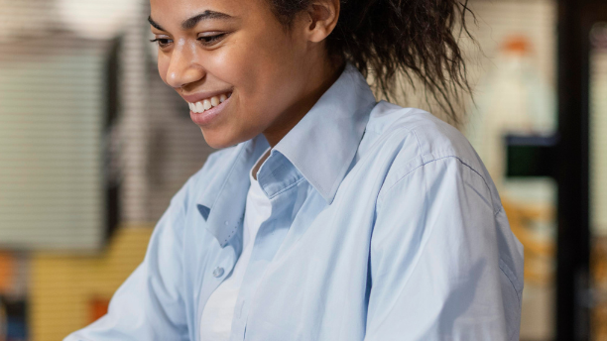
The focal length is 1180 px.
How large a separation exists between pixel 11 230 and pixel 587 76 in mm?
2217

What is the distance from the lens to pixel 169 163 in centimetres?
397

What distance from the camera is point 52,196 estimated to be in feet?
12.5

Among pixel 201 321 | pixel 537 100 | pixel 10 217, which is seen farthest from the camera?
pixel 537 100

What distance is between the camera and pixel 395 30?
4.78 ft

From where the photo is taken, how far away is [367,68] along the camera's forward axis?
153cm

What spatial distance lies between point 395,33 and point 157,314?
46 centimetres

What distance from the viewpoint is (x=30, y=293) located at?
3.82 metres

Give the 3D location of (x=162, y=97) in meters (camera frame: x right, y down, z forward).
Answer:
(-0.48, -0.25, 3.95)

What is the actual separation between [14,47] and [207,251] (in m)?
2.48

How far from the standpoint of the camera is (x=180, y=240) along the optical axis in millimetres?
1540

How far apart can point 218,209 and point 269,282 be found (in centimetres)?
20

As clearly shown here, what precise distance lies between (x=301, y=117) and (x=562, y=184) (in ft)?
10.5

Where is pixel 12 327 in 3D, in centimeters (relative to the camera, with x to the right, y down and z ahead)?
(-95, 52, 380)

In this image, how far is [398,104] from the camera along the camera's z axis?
147 centimetres

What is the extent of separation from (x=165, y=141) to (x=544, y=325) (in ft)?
5.32

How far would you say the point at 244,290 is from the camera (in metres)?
1.33

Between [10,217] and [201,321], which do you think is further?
[10,217]

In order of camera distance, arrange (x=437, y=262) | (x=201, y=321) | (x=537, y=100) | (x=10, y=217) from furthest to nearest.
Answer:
(x=537, y=100), (x=10, y=217), (x=201, y=321), (x=437, y=262)

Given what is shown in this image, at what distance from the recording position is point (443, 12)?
147 cm

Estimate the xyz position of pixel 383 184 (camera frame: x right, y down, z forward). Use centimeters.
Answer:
(8, 1, 122)

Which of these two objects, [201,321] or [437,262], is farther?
[201,321]
